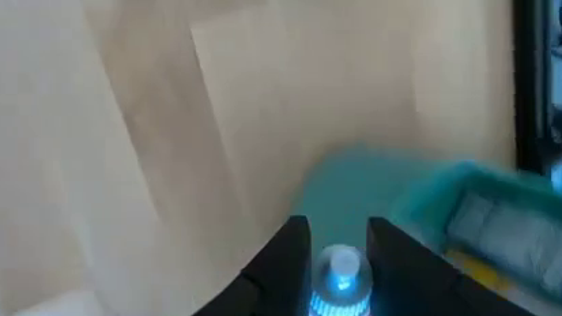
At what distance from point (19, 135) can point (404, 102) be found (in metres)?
0.236

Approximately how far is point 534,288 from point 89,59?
290mm

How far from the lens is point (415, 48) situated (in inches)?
11.94

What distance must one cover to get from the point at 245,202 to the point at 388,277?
20.4 cm

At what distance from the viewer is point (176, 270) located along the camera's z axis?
274mm

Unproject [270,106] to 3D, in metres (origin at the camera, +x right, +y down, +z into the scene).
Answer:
(-0.006, -0.031, 0.271)

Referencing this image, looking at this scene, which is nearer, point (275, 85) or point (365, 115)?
point (275, 85)

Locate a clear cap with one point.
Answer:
[339,308]

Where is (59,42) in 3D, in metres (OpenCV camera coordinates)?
(-0.108, -0.056, 0.220)

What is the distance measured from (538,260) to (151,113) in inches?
9.79

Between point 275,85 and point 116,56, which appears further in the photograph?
point 275,85

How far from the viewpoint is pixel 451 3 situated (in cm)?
30.6

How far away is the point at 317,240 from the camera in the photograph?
0.797ft

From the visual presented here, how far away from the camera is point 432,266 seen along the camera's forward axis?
0.076 metres

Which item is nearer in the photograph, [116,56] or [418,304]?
[418,304]

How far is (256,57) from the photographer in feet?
0.855

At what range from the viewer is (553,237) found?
0.871 ft

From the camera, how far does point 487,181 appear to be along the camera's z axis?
29.8 cm
